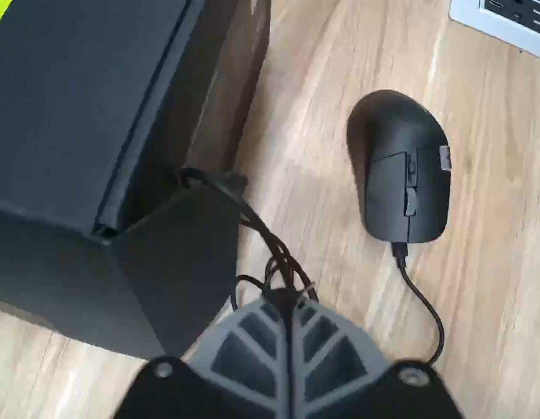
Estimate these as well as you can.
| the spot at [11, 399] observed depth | 22.3cm. |
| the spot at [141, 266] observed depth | 12.2cm. |
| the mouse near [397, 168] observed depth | 23.4cm. |
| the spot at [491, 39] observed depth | 31.5cm. |
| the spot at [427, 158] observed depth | 23.1cm. |
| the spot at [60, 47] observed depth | 11.8cm. |
